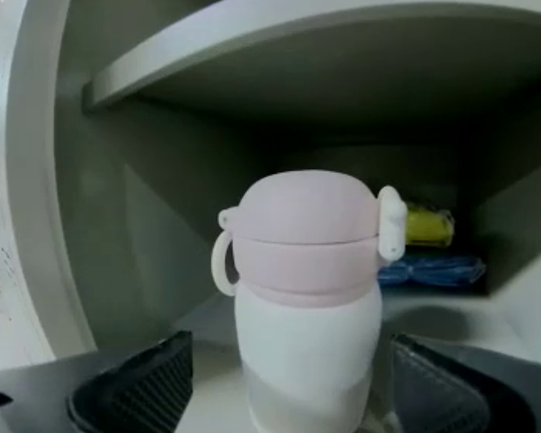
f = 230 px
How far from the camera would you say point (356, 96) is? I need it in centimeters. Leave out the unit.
17.6

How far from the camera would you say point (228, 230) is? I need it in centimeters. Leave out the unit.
11.3

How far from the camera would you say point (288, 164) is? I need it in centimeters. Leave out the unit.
43.7

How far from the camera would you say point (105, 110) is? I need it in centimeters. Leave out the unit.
14.6

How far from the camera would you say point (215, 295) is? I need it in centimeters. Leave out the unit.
26.6

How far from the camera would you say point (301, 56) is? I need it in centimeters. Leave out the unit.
11.1

